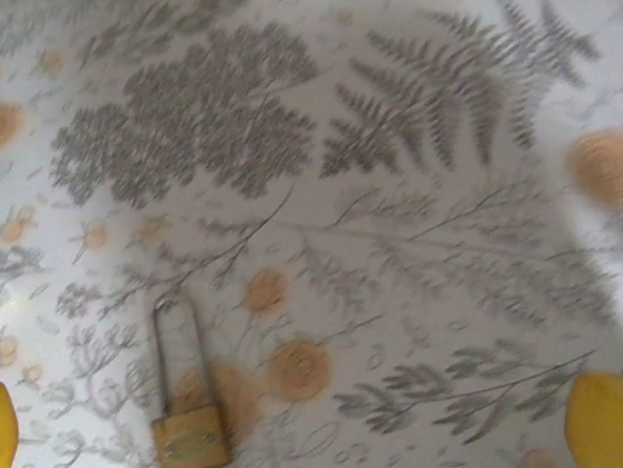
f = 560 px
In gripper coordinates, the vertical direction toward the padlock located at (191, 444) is down.
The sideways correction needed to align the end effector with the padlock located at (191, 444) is 3.9 cm to the left.
